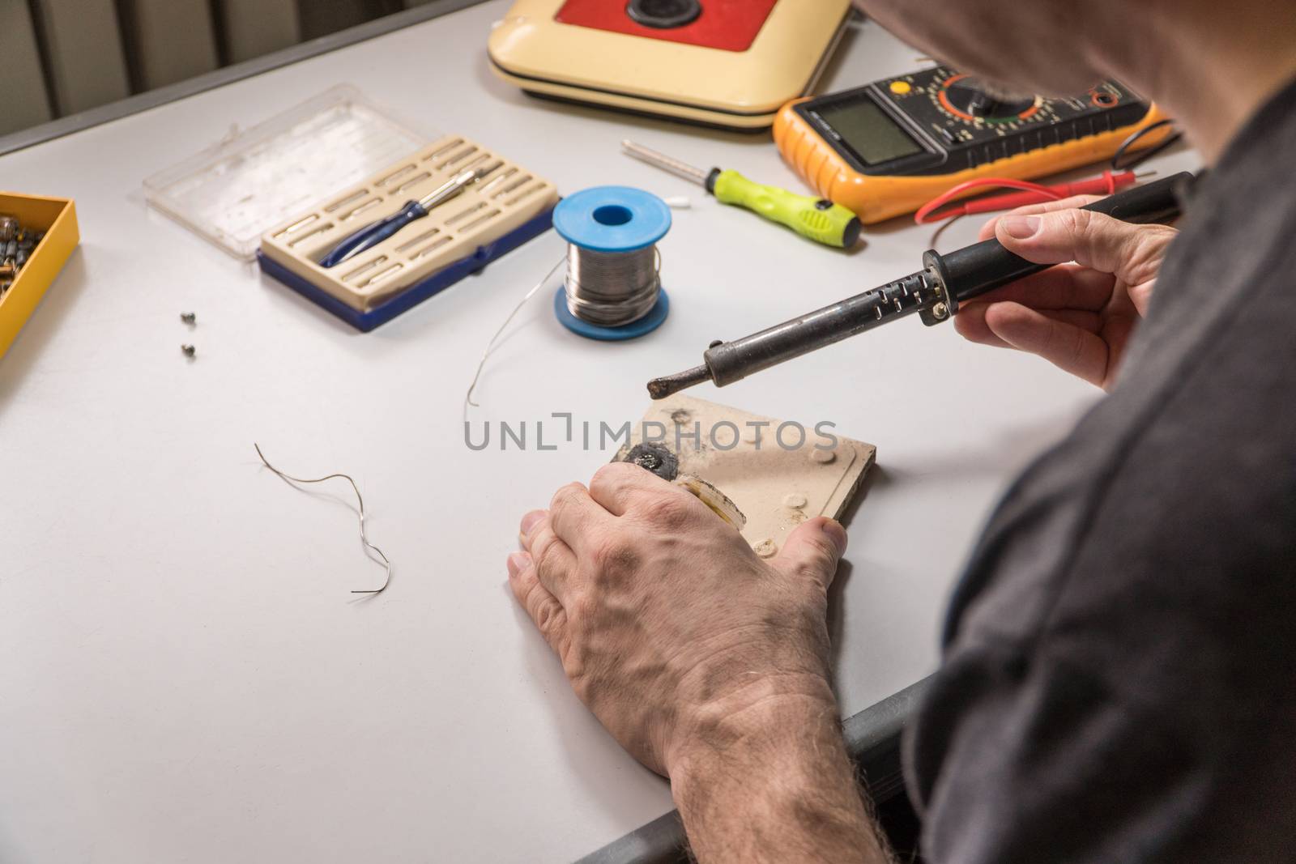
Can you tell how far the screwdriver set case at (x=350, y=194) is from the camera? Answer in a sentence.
It's roughly 76.0 cm from the lens.
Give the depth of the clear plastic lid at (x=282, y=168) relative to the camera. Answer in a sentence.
I'd say 79.4 cm.
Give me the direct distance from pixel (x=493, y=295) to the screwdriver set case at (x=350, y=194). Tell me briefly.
Estimated: 8.1 cm.
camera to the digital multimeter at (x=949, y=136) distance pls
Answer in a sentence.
I'd estimate 79.1 cm.
